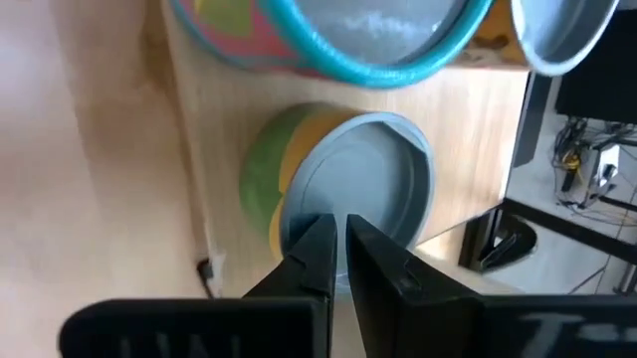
i need the depth for the low can at pixel (342, 194)
Use mm. -> around 117 millimeters
the depth at pixel (131, 35)? Use mm. -> around 124 millimeters
Of pixel (225, 49) and pixel (477, 164), is the latter farther from the camera? Write 1 for yes and 0 for no. -> 1
